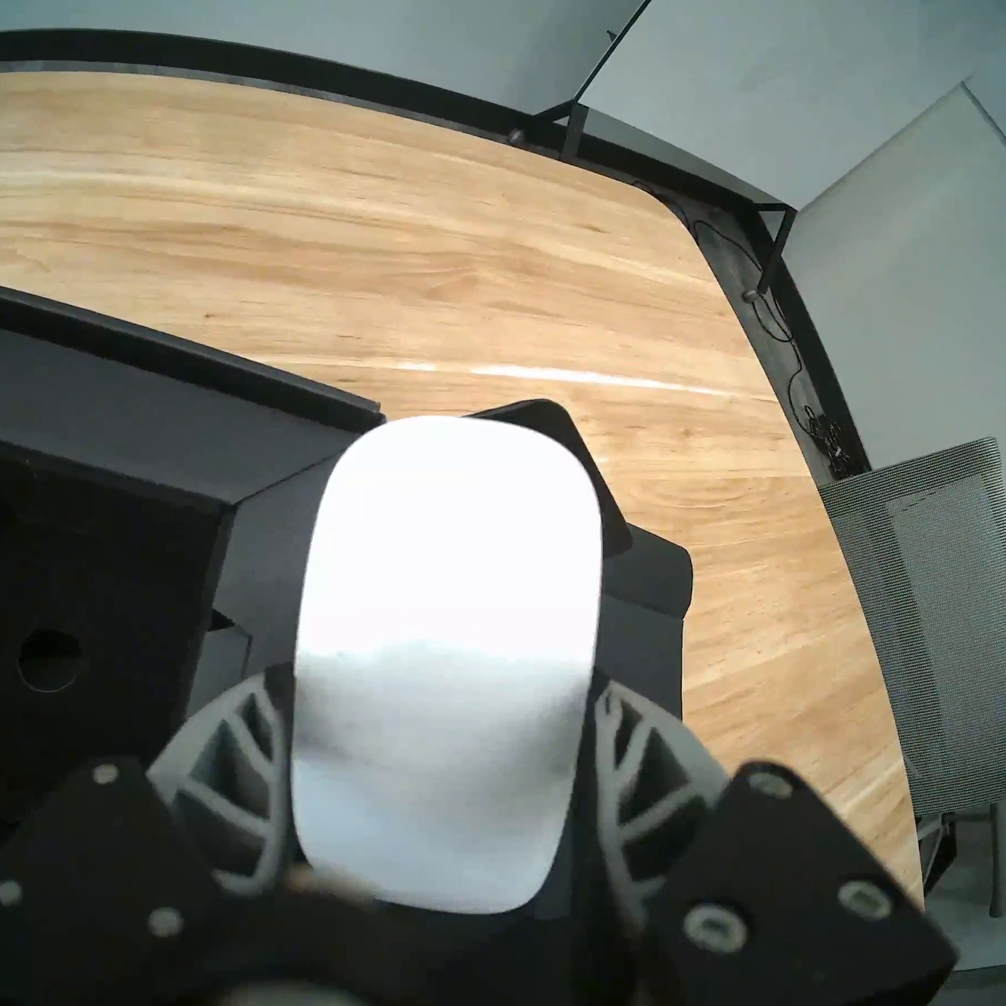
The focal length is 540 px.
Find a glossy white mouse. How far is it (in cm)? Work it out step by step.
Pixel: (444, 645)
Endpoints: (296, 639), (589, 684)
Size in pixels = sqrt((589 - 296)^2 + (684 - 639)^2) = 296 px
Real size ≈ 5.6 cm
Distance = focal length * real size / size in pixels = 540 * 5.6 / 296 = 10.2 cm
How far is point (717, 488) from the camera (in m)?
0.526
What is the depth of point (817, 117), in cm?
150.6
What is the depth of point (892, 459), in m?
1.901
